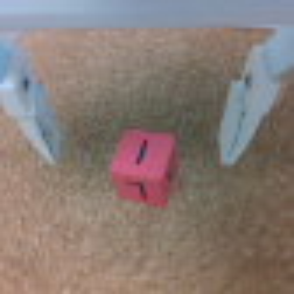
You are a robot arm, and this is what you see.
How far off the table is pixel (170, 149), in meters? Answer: around 0.036 metres
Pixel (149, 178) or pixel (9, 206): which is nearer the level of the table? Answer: pixel (9, 206)
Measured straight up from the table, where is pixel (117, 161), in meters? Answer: around 0.036 metres
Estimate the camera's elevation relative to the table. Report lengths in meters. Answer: around 0.220 metres
